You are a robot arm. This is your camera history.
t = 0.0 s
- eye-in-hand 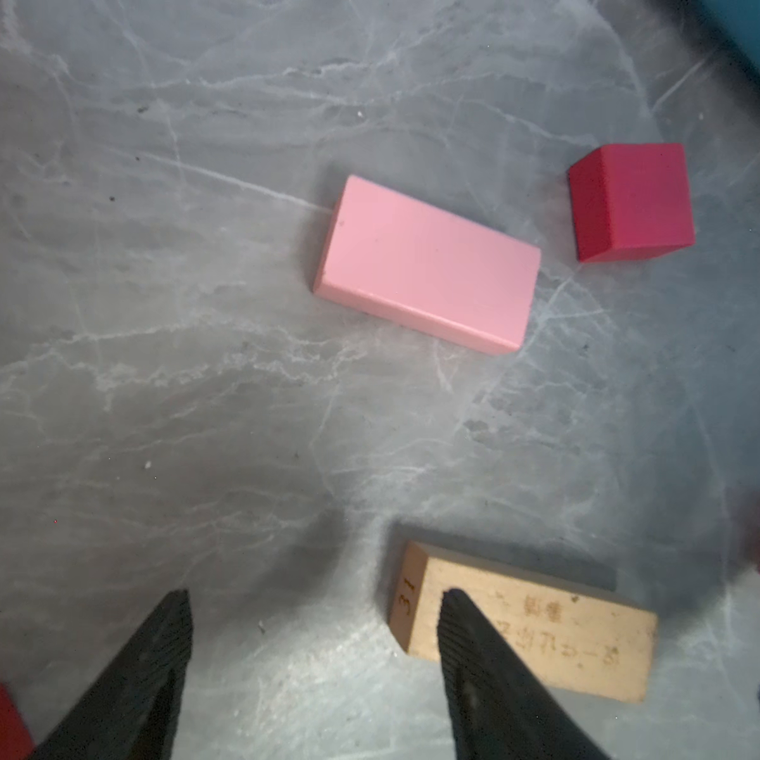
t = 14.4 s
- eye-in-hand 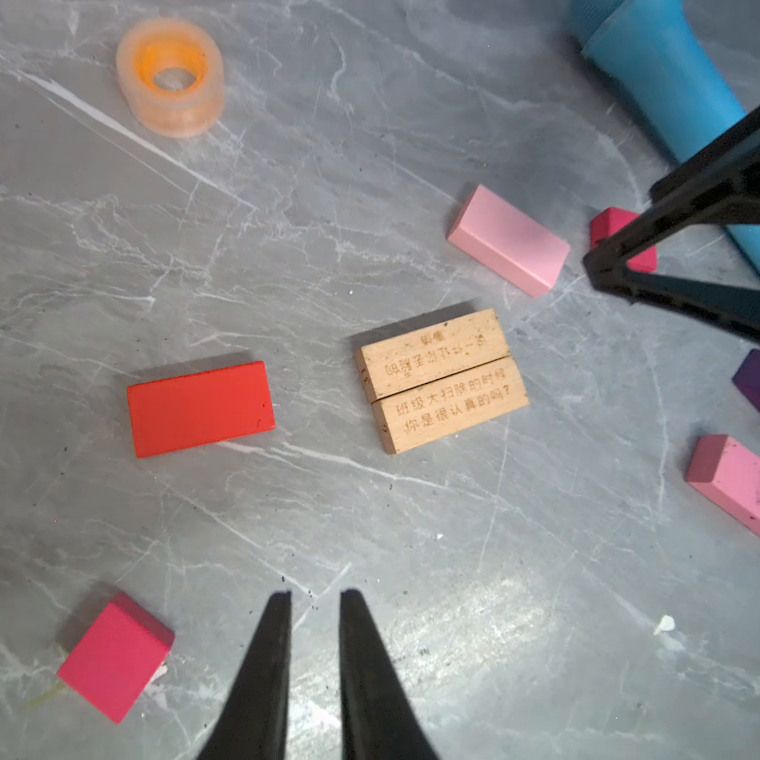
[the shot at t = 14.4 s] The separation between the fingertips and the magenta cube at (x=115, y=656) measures 12 cm.
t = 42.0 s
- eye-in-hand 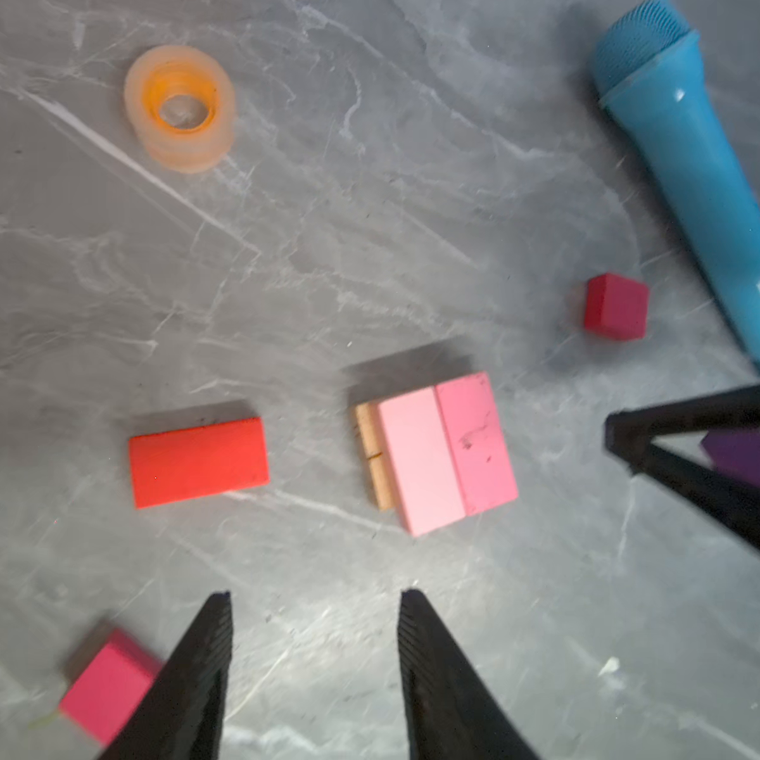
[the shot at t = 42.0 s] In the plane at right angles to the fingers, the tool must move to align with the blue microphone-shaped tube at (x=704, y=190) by 23 cm to the right and 6 cm up.
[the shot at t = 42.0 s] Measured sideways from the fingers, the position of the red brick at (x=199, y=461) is 5 cm to the left.
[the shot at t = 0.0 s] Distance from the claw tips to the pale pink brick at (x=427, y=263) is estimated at 9 cm.
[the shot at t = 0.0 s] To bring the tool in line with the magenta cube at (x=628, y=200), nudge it right.
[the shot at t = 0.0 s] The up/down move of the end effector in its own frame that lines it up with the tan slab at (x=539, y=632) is 3 cm down.
